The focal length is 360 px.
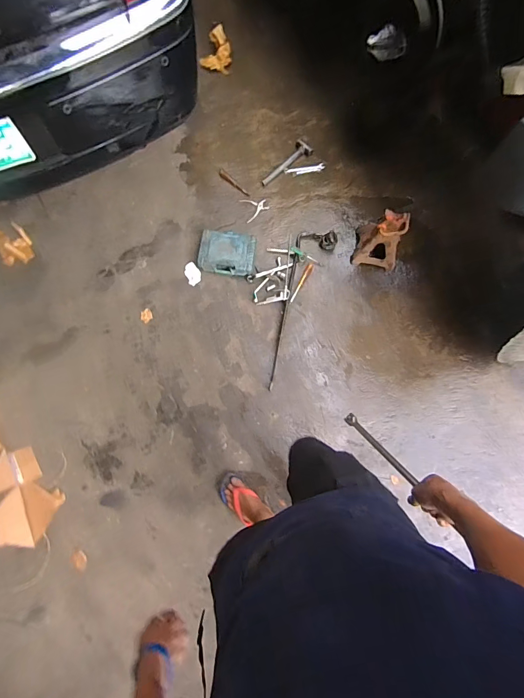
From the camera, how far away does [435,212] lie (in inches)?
66.27

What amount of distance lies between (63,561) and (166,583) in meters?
0.36

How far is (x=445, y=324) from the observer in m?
1.55

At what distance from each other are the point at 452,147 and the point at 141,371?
5.300ft

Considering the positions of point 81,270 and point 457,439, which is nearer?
point 457,439

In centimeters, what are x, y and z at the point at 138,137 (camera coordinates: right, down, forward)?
(-51.9, -88.6, 150.0)

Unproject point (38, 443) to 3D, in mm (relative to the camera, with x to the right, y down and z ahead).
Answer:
(-831, 349, 1330)

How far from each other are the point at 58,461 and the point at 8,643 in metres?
0.57

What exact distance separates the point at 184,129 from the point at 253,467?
156.9 cm

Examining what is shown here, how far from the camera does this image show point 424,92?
58.65 inches

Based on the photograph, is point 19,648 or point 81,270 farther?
point 81,270

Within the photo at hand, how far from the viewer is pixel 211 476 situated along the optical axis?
1.34 metres

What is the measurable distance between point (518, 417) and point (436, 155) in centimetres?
115.8

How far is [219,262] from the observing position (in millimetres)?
1505

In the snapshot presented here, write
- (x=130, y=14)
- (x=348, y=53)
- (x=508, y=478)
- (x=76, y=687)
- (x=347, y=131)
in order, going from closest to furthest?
(x=130, y=14) < (x=76, y=687) < (x=508, y=478) < (x=348, y=53) < (x=347, y=131)

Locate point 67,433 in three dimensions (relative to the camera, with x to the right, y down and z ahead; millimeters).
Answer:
(-729, 319, 1347)

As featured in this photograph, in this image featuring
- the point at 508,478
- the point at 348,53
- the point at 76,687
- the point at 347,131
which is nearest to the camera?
the point at 76,687

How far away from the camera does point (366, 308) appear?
1.51m

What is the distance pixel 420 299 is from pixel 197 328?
945mm

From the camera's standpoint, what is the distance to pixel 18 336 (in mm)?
1425

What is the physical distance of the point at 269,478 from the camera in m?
1.33

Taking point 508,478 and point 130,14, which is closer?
point 130,14

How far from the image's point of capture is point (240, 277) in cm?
151.3
